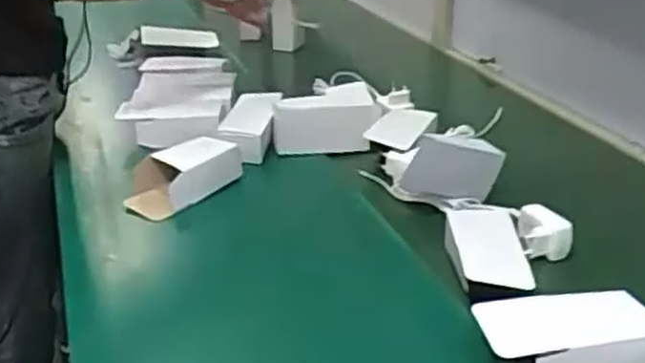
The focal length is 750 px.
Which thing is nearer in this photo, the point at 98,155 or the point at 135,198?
the point at 135,198

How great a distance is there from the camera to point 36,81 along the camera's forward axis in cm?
94.7

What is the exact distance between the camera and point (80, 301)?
84.6 cm

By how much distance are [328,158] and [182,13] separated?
0.762 metres

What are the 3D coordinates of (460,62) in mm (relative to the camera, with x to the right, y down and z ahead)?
(284, -245, 1555)

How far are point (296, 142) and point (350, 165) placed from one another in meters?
0.093

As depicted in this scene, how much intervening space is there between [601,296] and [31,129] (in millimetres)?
692

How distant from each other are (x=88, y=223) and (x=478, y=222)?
46.1cm

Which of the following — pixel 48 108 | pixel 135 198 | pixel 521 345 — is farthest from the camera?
pixel 48 108

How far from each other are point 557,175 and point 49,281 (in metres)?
0.723

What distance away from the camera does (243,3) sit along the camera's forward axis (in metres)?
1.147

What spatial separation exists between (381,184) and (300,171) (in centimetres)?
12.8

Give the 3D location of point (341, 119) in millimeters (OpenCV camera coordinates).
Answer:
(26, -85, 1035)

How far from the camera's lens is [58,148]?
1.023 m

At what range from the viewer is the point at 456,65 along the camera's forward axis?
1584mm

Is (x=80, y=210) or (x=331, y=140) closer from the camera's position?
(x=80, y=210)

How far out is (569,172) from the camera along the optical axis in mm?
1090

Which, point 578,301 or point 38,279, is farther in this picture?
point 38,279

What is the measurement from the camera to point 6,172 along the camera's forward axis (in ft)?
3.054

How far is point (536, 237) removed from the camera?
30.95 inches

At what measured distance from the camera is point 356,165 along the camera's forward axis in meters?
1.014

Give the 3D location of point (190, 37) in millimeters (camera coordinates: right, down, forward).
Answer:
(-254, -277, 1448)

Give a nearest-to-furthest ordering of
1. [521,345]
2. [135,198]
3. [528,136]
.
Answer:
[521,345]
[135,198]
[528,136]
